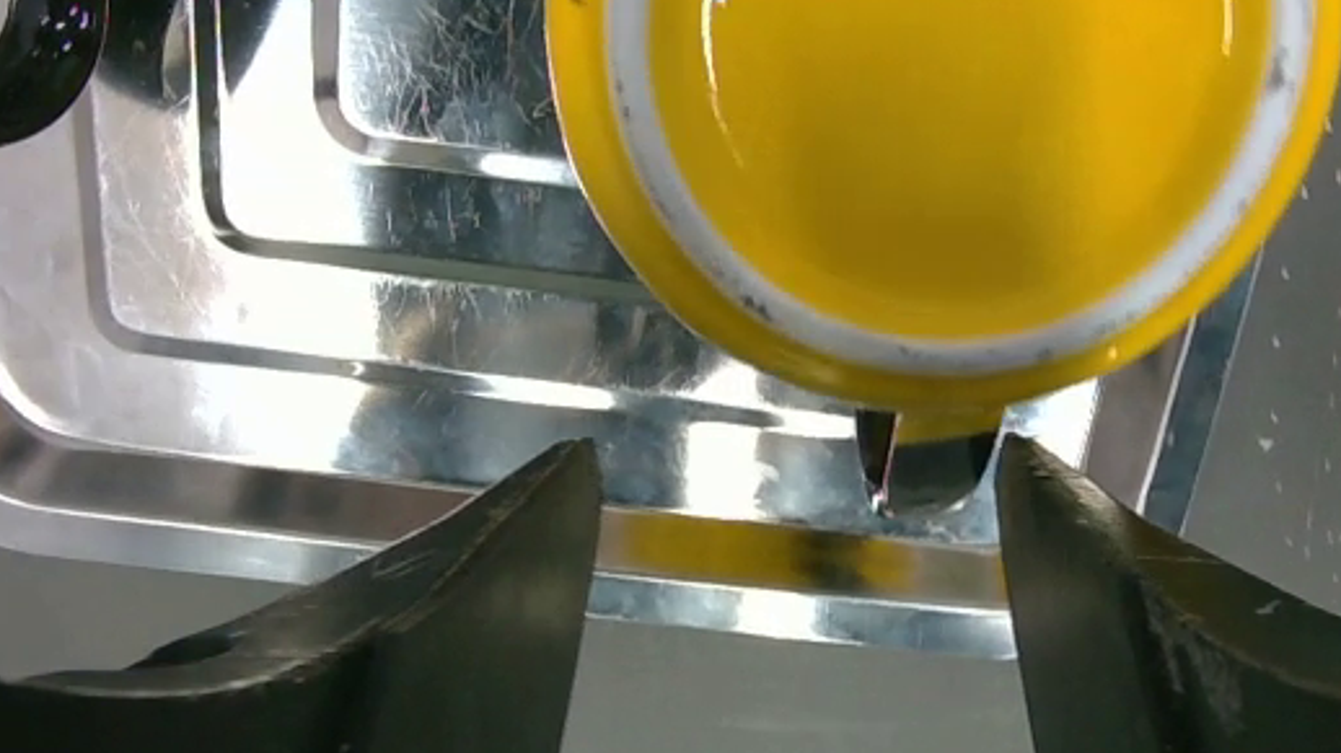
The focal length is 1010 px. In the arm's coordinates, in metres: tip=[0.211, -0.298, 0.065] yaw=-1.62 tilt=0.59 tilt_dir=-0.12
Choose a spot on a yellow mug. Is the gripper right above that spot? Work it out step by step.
Yellow mug: pixel (943, 16)
Where the gripper would land: (783, 360)
Gap right in the image ≈ 0.014 m
Gap up in the image ≈ 0.062 m
Image right, in the arm's axes = (cos(yaw), sin(yaw)) = (cos(-1.62), sin(-1.62)) = (-0.049, -0.999)
Image up, in the arm's axes = (-sin(yaw), cos(yaw)) = (0.999, -0.049)
Move = gap right × image right + gap up × image up = 0.014 × (-0.049, -0.999) + 0.062 × (0.999, -0.049) = (0.061, -0.017) m
Goal = tip + move = (0.211, -0.298) + (0.061, -0.017) = (0.272, -0.315) m
Distance to move = √(0.061² + (-0.017)²) = 0.063 m
Lined up (within 0.02 m)? 0.063 ≥ 0.02, so no
